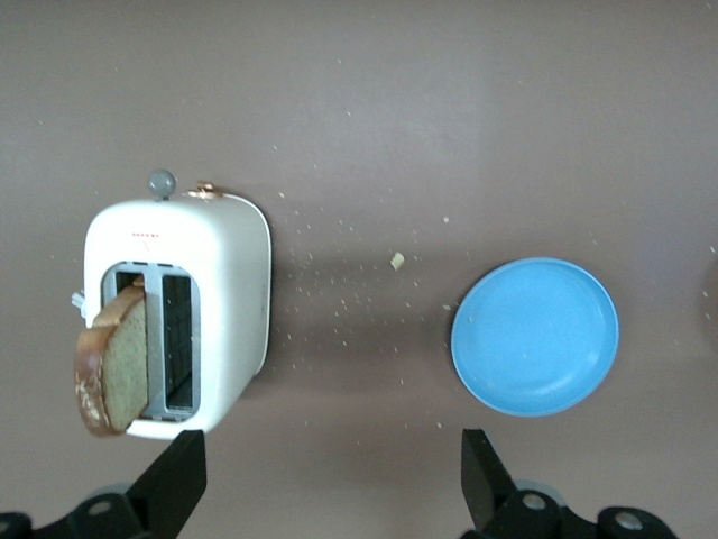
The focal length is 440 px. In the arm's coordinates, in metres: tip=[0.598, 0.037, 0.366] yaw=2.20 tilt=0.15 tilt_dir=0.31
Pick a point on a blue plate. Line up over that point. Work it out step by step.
Blue plate: at (534, 334)
Going straight down, the gripper lands at: (368, 254)
Offset right in the picture ≈ 0.202 m
Offset up in the picture ≈ -0.099 m
Picture right, in the arm's axes = (cos(yaw), sin(yaw)) = (cos(2.20), sin(2.20)) = (-0.589, 0.808)
Picture up, in the arm's axes = (-sin(yaw), cos(yaw)) = (-0.808, -0.589)
Move = offset right · picture right + offset up · picture up = 0.202 · (-0.589, 0.808) + (-0.099) · (-0.808, -0.589) = (-0.039, 0.222) m
New position = tip + move = (0.598, 0.037) + (-0.039, 0.222) = (0.559, 0.259) m
Length of the move = √((-0.039)² + 0.222²) = 0.225 m
Already lined up (within 0.02 m)? 0.225 ≥ 0.02, so no
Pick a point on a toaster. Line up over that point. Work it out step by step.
Toaster: at (198, 246)
Going straight down, the gripper lands at: (368, 254)
Offset right in the picture ≈ -0.139 m
Offset up in the picture ≈ 0.039 m
Picture right, in the arm's axes = (cos(yaw), sin(yaw)) = (cos(2.20), sin(2.20)) = (-0.589, 0.808)
Picture up, in the arm's axes = (-sin(yaw), cos(yaw)) = (-0.808, -0.589)
Move = offset right · picture right + offset up · picture up = -0.139 · (-0.589, 0.808) + 0.039 · (-0.808, -0.589) = (0.050, -0.135) m
New position = tip + move = (0.598, 0.037) + (0.050, -0.135) = (0.648, -0.098) m
Length of the move = √(0.050² + (-0.135)²) = 0.144 m
Already lined up (within 0.02 m)? 0.144 ≥ 0.02, so no
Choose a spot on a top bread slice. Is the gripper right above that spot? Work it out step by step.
Top bread slice: at (110, 356)
Going straight down, the gripper lands at: (368, 254)
Offset right in the picture ≈ -0.190 m
Offset up in the picture ≈ -0.035 m
Picture right, in the arm's axes = (cos(yaw), sin(yaw)) = (cos(2.20), sin(2.20)) = (-0.589, 0.808)
Picture up, in the arm's axes = (-sin(yaw), cos(yaw)) = (-0.808, -0.589)
Move = offset right · picture right + offset up · picture up = -0.190 · (-0.589, 0.808) + (-0.035) · (-0.808, -0.589) = (0.140, -0.133) m
New position = tip + move = (0.598, 0.037) + (0.140, -0.133) = (0.738, -0.096) m
Length of the move = √(0.140² + (-0.133)²) = 0.193 m
Lined up (within 0.02 m)? 0.193 ≥ 0.02, so no
